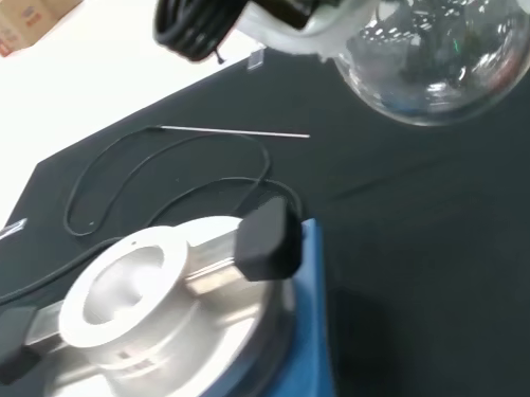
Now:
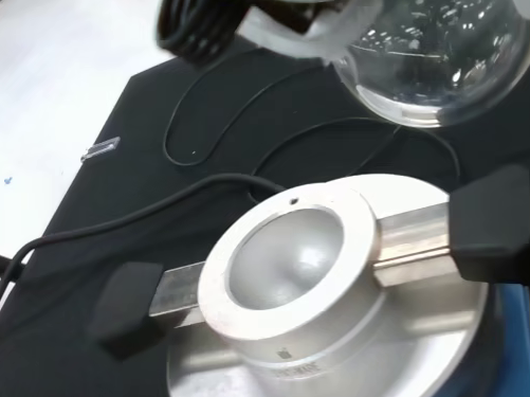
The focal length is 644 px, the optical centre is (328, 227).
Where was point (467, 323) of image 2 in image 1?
[254, 312]
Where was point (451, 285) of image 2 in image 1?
[246, 289]
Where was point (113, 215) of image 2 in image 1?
[20, 286]
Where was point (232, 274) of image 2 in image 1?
[86, 303]
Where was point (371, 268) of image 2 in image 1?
[183, 281]
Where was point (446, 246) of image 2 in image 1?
[233, 258]
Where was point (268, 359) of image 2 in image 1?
[113, 362]
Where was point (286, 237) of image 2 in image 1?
[130, 271]
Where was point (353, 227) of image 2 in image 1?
[171, 254]
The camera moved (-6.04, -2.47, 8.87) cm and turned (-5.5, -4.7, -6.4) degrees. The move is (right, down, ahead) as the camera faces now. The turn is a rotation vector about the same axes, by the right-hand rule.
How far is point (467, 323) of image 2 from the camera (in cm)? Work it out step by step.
Same point in image 1: (254, 312)
Lens distortion: small
With the camera's turn undone = (254, 312) rotated by (5.5, 4.7, 6.4) degrees = (302, 244)
Parallax in x = 302 - 467 = -165 px
Pixels from centre = 302 - 328 = -26 px
Depth = (focal length * move right - pixels from centre * move ahead) / parallax = (644 * (-6.04) - (-26) * 8.87) / (-165) = (-3889.76 - (-230.62)) / (-165) = -3659.14 / (-165) = 22.2 cm
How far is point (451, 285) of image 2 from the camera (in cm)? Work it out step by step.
Same point in image 1: (246, 289)
Lens distortion: small
With the camera's turn undone = (246, 289) rotated by (5.5, 4.7, 6.4) degrees = (297, 220)
Parallax in x = 297 - 451 = -154 px
Pixels from centre = 297 - 328 = -31 px
Depth = (focal length * move right - pixels from centre * move ahead) / parallax = (644 * (-6.04) - (-31) * 8.87) / (-154) = (-3889.76 - (-274.97)) / (-154) = -3614.79 / (-154) = 23.5 cm
